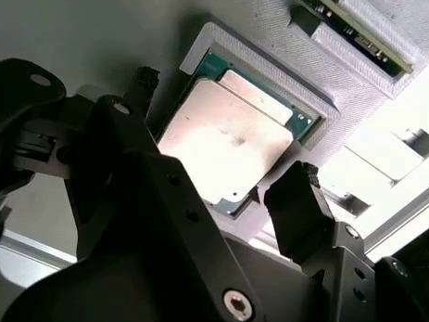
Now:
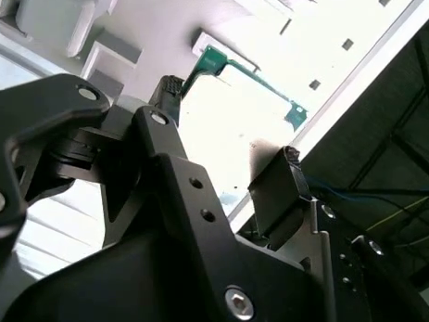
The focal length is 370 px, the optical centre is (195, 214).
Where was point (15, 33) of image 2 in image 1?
out of view
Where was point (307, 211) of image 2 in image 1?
moved
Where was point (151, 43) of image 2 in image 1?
hidden
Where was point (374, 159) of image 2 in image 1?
hidden
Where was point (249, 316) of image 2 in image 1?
on the gripper
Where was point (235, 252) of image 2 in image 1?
on the gripper
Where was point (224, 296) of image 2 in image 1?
on the gripper
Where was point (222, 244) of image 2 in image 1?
on the gripper
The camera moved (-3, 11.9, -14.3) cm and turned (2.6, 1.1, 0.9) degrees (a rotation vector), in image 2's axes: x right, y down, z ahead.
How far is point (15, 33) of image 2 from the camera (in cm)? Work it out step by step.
Same point in image 1: out of view, so can't triangulate
Depth: about 25.7 cm
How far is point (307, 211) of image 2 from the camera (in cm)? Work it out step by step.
Same point in image 1: it moved, so can't triangulate
Depth: about 13.0 cm
